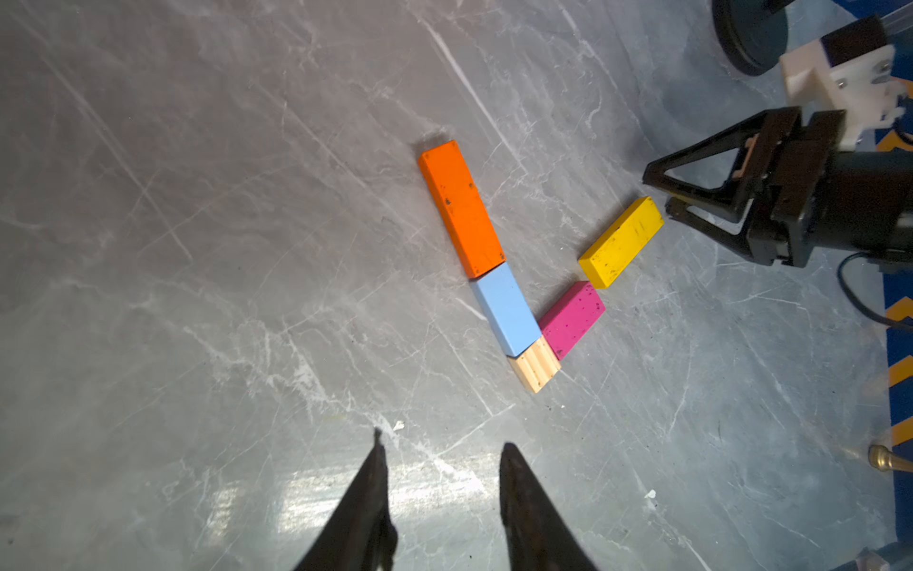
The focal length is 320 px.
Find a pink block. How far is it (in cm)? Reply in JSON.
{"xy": [572, 316], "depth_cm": 25.2}
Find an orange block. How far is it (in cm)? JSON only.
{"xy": [442, 163], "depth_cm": 22.2}
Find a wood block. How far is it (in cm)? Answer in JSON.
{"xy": [537, 365], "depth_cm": 24.0}
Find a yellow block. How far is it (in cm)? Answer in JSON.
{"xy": [619, 244], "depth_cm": 27.2}
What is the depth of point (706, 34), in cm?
35.3
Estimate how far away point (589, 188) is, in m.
0.284
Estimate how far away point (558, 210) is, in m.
0.271
